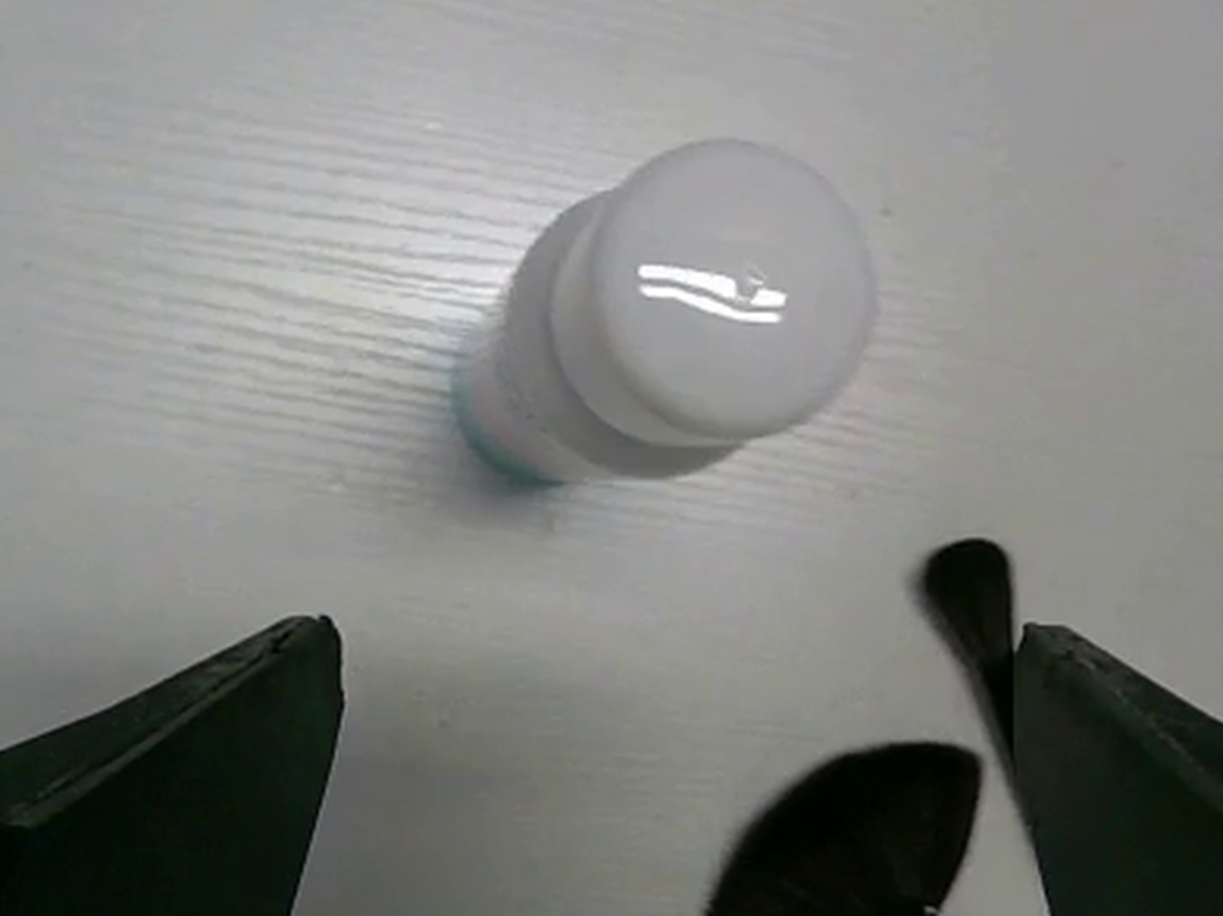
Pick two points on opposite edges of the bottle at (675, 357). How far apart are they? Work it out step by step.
True size ≈ 3.4 cm
Opposite edges: (594, 196), (723, 453)
Size in the image = sqrt((723 - 594)^2 + (453 - 196)^2) = 288 px
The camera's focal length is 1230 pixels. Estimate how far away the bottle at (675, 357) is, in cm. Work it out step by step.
Depth = focal length * true size / size in the image = 1230 * 3.4 / 288 = 14.5 cm
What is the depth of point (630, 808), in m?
0.302
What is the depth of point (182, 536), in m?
0.274
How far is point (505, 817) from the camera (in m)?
0.294
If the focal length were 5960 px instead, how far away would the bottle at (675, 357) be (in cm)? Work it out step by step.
Depth = focal length * true size / size in the image = 5960 * 3.4 / 288 = 70.4 cm
